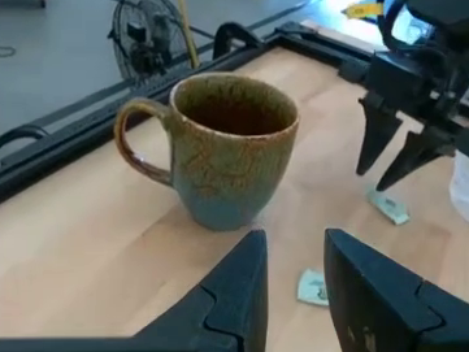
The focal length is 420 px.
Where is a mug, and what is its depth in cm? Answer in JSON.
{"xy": [229, 118], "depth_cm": 38.4}
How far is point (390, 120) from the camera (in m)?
0.425
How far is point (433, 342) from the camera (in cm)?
5.5
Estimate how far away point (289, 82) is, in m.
0.644
